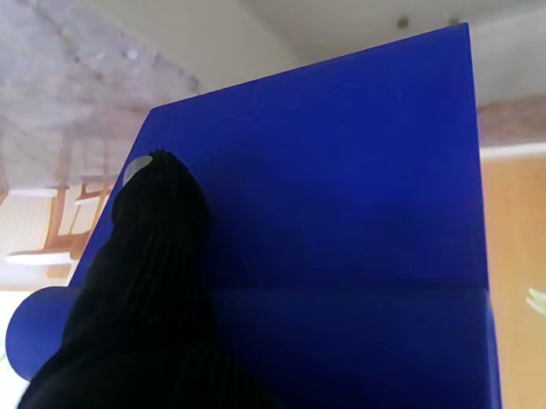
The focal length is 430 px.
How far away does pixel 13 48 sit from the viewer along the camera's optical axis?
0.299 meters

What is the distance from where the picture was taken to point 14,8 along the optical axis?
0.255 metres

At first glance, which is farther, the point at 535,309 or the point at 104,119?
the point at 104,119

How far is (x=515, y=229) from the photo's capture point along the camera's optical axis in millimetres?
401

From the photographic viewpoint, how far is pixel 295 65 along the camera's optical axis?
0.283m

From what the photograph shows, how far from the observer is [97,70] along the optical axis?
1.065 feet

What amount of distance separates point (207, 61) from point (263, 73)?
46 mm

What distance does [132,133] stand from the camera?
44.4 centimetres

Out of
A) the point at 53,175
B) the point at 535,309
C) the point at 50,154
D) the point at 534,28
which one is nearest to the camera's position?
the point at 534,28

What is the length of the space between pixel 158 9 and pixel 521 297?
0.359 metres

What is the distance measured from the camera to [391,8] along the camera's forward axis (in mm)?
242

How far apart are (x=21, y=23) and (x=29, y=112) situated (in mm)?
158

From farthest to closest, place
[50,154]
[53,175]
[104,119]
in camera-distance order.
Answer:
[53,175], [50,154], [104,119]

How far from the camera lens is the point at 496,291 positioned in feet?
1.253

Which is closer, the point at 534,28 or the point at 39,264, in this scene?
the point at 534,28

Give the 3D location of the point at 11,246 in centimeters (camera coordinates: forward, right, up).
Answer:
(70.0, -44.1, -7.1)

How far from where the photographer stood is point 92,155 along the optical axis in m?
0.521

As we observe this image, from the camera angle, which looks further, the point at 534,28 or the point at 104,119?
the point at 104,119

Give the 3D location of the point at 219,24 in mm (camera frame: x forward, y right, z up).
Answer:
(223, -28, 93)

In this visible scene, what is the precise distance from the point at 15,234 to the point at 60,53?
520 millimetres

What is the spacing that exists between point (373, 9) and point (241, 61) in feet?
0.259

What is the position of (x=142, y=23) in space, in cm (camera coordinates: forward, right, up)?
(19.1, -5.9, 8.1)

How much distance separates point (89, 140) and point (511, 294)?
44.9cm
